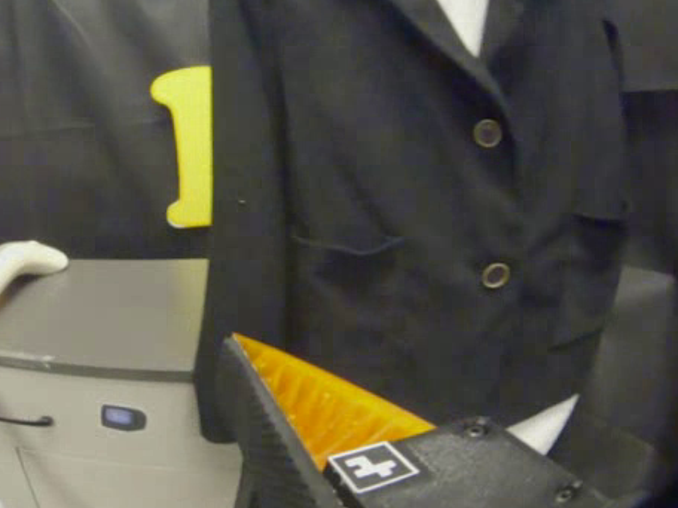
What's the camera depth reading for pixel <351, 266>?
Answer: 36.9 cm
Work out how far pixel <72, 346> is from the camera's viewpoint.
Answer: 39.7 cm
Distance of pixel <417, 173> from camera < 90 cm?
Answer: yep
Can you tell if pixel <375, 265> is more than 48 cm away from the camera?
Answer: nope
Where along the depth axis is pixel <333, 233>, counting from the camera?
Answer: 36.3 cm
need distance pixel <333, 233> to pixel <375, 265>
Answer: 4.4 cm
